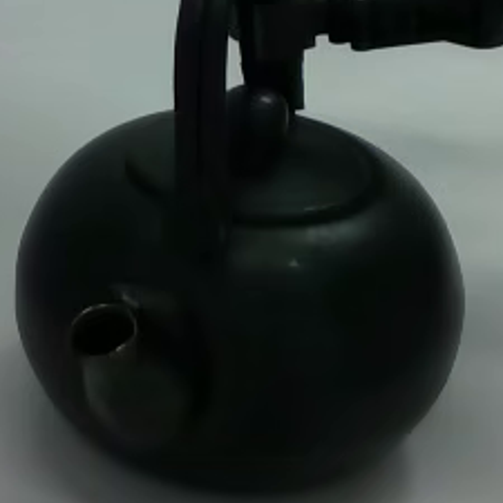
Loading items starting from the right side of the image, is the teapot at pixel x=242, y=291 loaded after or before the spout? Answer: Before
Scanning the photo from top to bottom, do you reach the spout before the teapot? Answer: No
If this photo were rotated a full 360 degrees, would the spout end up to the right or left of the teapot? Answer: Left
